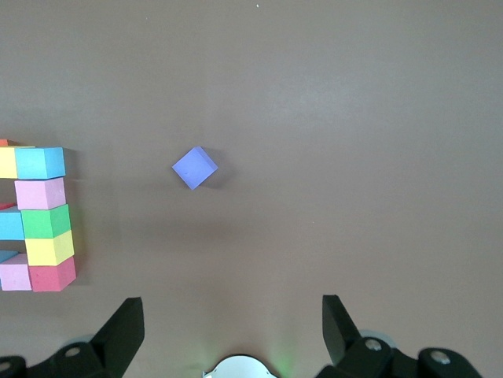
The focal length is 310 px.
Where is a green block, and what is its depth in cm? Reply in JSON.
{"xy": [41, 224], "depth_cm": 61.5}
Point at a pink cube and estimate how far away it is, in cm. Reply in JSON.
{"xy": [14, 275], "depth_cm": 63.4}
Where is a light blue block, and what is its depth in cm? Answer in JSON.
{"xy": [196, 165], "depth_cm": 58.8}
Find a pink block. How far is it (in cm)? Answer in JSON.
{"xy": [37, 194], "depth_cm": 60.4}
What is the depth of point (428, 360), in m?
0.095
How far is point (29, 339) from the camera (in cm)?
74.2
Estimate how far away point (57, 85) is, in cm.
62.5
